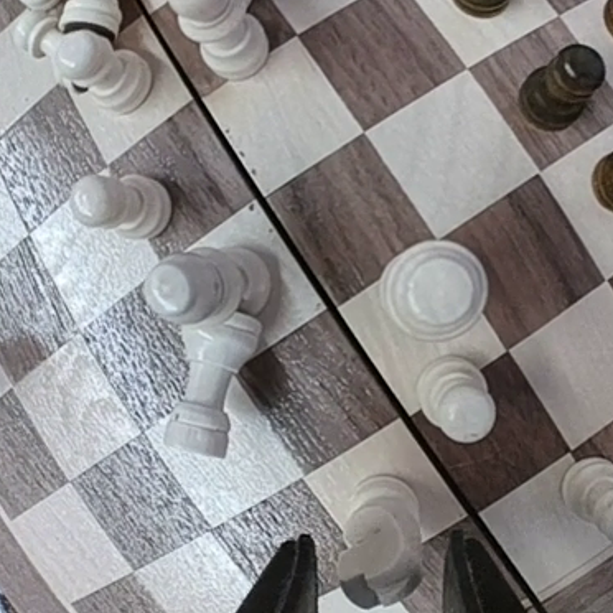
- what's the in-plane offset to the chessboard located at x=381, y=137 from the tool tip's line
- Approximately 0.0 cm to the right and 6.1 cm up.
- How far ahead of your fingertips is the white pawn located at x=597, y=491, counting only the way the gripper faces?
- 2.2 cm.
- Where is the white pawn located at x=597, y=491 left-right relative to the gripper fingers, and how far?
- 4.9 cm to the right, more or less.
